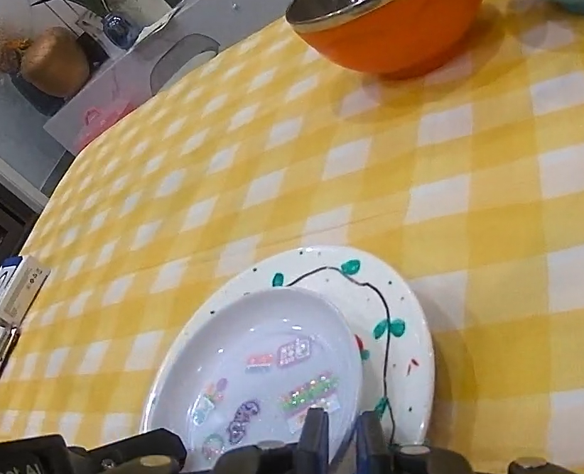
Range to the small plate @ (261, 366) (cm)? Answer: Approximately 17.7 centimeters
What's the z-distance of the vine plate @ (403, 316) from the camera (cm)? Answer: Approximately 16.1 centimeters
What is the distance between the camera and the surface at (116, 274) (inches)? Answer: Approximately 15.5 inches
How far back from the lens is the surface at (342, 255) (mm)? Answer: Approximately 191 millimeters
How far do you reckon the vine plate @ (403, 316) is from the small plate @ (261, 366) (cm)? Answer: Approximately 5.2 centimeters
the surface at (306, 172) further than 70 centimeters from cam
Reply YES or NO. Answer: NO
